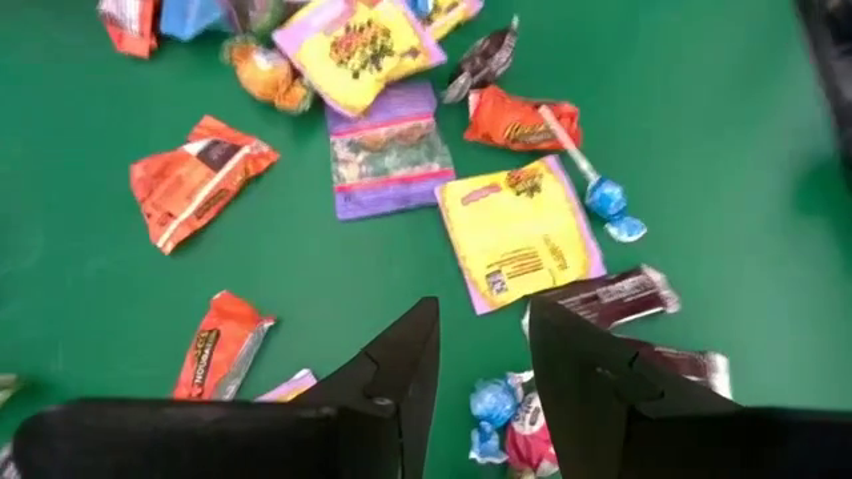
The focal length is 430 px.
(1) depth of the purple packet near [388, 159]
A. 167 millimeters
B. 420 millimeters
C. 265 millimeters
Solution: C
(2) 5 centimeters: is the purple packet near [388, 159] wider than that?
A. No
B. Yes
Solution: B
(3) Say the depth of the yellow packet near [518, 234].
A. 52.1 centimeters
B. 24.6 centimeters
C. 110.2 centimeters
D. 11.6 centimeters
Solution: B
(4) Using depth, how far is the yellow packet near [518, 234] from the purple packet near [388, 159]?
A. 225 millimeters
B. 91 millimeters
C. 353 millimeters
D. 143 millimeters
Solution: B
